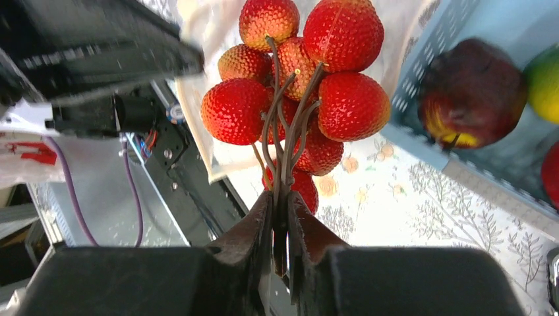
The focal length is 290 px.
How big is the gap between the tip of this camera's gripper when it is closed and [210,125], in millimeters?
55

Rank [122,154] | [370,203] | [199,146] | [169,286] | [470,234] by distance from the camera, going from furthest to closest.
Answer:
[122,154] → [199,146] → [370,203] → [470,234] → [169,286]

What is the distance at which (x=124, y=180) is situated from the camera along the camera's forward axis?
554mm

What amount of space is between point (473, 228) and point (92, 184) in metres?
0.692

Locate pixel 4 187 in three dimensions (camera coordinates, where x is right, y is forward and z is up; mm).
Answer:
(-571, 580, -53)

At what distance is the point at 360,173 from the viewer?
12.68 inches

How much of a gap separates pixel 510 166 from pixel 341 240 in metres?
0.252

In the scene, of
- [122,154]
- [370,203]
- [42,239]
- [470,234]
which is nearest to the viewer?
[470,234]

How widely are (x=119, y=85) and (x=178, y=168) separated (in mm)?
334

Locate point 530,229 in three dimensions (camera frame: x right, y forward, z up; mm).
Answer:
(219, 249, -60)

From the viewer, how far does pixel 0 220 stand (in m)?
1.793

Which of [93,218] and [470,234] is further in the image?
[93,218]

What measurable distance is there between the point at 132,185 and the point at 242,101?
1.518 feet

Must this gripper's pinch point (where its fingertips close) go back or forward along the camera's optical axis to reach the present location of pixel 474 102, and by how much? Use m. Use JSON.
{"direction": "forward", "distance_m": 0.053}

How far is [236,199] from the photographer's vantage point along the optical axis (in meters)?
0.420

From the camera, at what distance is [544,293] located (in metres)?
0.247

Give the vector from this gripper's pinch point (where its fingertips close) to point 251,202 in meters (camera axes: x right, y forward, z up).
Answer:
(-0.042, 0.252, -0.040)

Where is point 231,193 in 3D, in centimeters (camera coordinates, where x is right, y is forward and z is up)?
(-7.6, 42.7, -4.9)

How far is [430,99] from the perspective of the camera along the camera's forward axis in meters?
0.223

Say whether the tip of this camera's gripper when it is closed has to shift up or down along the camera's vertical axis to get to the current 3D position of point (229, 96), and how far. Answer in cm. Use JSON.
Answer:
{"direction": "up", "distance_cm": 5.3}

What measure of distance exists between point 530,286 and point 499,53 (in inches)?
8.04

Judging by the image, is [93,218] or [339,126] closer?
[339,126]

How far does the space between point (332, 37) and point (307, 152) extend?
6.4cm

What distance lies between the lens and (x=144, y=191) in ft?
1.717

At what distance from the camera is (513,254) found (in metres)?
0.256

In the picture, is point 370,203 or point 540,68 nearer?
point 540,68

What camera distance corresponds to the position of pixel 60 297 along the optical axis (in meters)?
0.030
